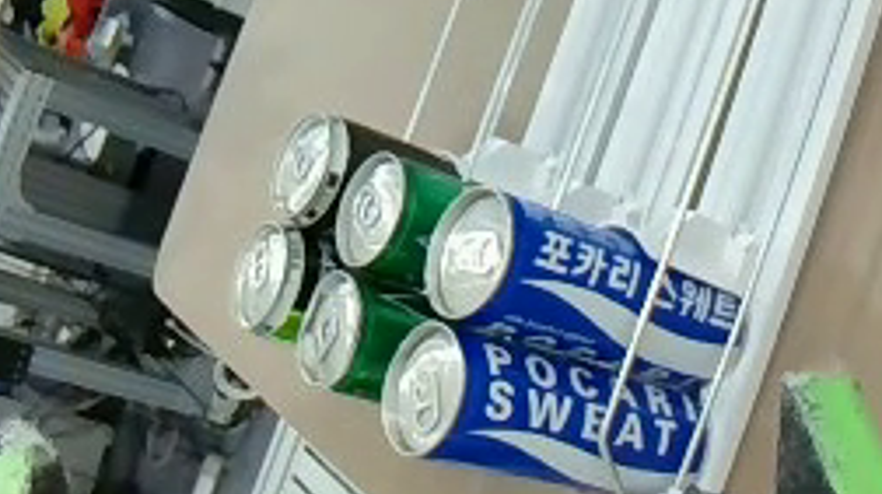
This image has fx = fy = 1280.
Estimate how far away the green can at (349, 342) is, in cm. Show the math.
True size ≈ 4.7 cm
Edge pixels: (326, 388), (377, 292)
Size in pixels = √((377 − 326)² + (388 − 292)²) = 109 px
Distance = focal length × true size ÷ size in pixels = 1280 × 4.7 ÷ 109 = 55.2 cm
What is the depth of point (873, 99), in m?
0.529
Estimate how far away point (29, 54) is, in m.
2.545
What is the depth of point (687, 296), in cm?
51.1
